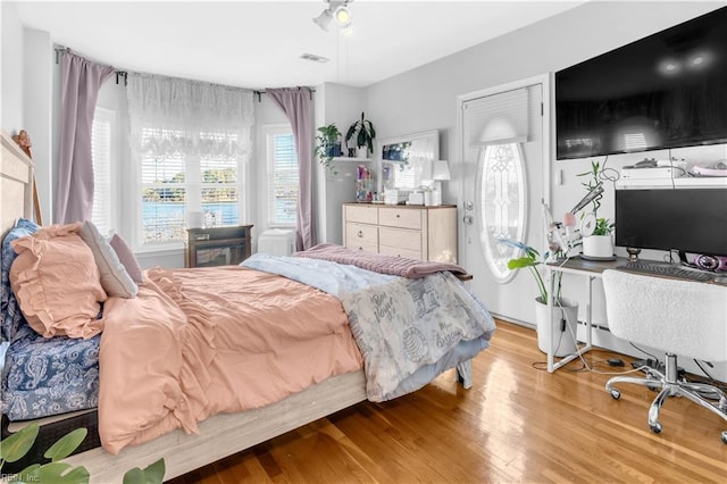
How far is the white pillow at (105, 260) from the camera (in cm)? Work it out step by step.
Endpoints: (82, 222), (130, 298)
Real size: about 39.3 cm
Size in the image = sqrt((130 - 82)^2 + (298 - 222)^2) = 90 px
Focal length: about 420 px
Depth = focal length * real size / size in the image = 420 * 39.3 / 90 = 183.4 cm
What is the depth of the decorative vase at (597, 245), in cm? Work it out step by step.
Endpoints: (582, 247), (613, 247)
Real size: about 21.1 cm
Size in the image = 613 - 582 = 31 px
Depth = focal length * real size / size in the image = 420 * 21.1 / 31 = 285.9 cm
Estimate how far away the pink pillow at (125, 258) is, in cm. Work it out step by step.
Endpoints: (112, 235), (142, 280)
Real size: about 28.8 cm
Size in the image = sqrt((142 - 112)^2 + (280 - 235)^2) = 54 px
Depth = focal length * real size / size in the image = 420 * 28.8 / 54 = 224.0 cm
